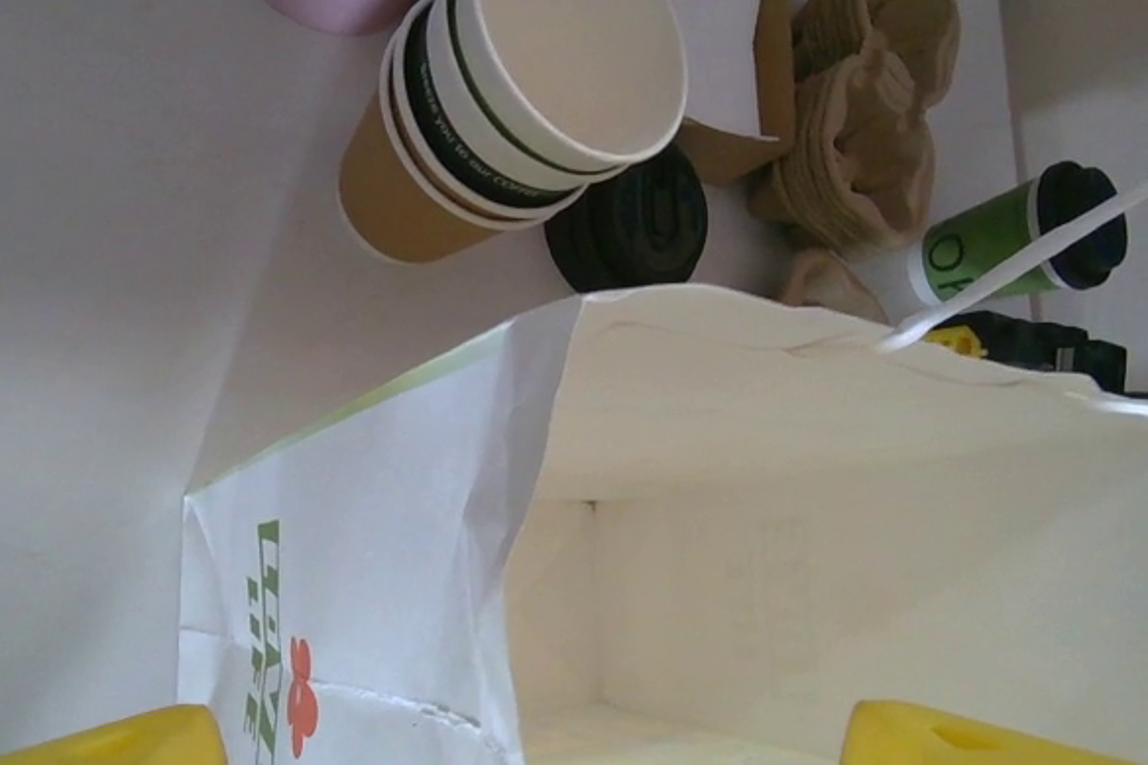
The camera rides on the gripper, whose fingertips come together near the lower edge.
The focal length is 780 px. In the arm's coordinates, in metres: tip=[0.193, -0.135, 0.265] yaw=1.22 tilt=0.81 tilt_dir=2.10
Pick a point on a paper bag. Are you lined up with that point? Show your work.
Paper bag: at (343, 647)
Going straight down, the gripper lands at: (445, 715)
Gap right in the picture ≈ 0.001 m
Gap up in the picture ≈ 0.007 m
Picture right, in the arm's axes = (cos(yaw), sin(yaw)) = (cos(1.22), sin(1.22)) = (0.344, 0.939)
Picture up, in the arm's axes = (-sin(yaw), cos(yaw)) = (-0.939, 0.344)
Move = gap right × picture right + gap up × picture up = 0.001 × (0.344, 0.939) + 0.007 × (-0.939, 0.344) = (-0.006, 0.003) m
Target = tip + move = (0.193, -0.135) + (-0.006, 0.003) = (0.187, -0.132) m
Length of the move = √((-0.006)² + 0.003²) = 0.007 m
Lined up (within 0.02 m)? 0.007 < 0.02, so yes
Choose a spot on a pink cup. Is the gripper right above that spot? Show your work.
Pink cup: at (350, 14)
Going straight down, the gripper lands at: (445, 715)
Gap right in the picture ≈ 0.056 m, after correcting for the viewing angle (in raw pixels, the point is left of the landing spot)
Gap up in the picture ≈ 0.274 m
Picture right, in the arm's axes = (cos(yaw), sin(yaw)) = (cos(1.22), sin(1.22)) = (0.344, 0.939)
Picture up, in the arm's axes = (-sin(yaw), cos(yaw)) = (-0.939, 0.344)
Move = gap right × picture right + gap up × picture up = 0.056 × (0.344, 0.939) + 0.274 × (-0.939, 0.344) = (-0.238, 0.147) m
Target = tip + move = (0.193, -0.135) + (-0.238, 0.147) = (-0.045, 0.012) m
Length of the move = √((-0.238)² + 0.147²) = 0.280 m
Lined up (within 0.02 m)? 0.280 ≥ 0.02, so no
